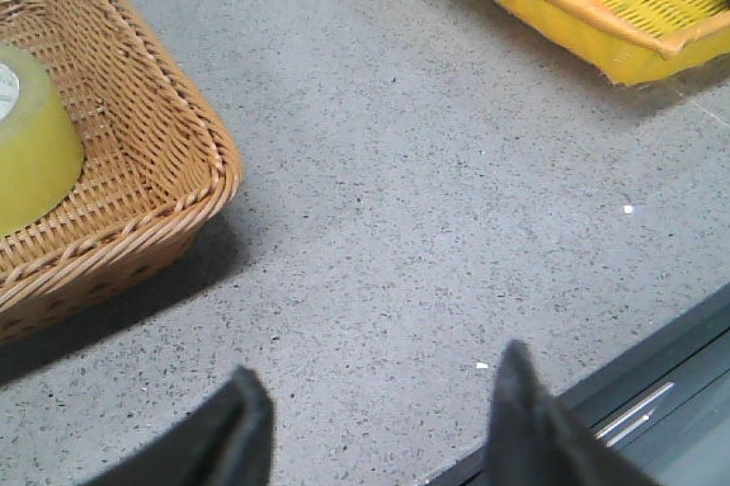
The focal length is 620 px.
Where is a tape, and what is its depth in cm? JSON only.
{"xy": [33, 151], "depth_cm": 31.6}
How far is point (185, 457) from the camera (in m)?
0.085
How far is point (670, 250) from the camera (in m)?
0.341
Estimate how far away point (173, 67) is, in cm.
32.9
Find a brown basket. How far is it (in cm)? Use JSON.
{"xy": [164, 164], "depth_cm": 33.6}
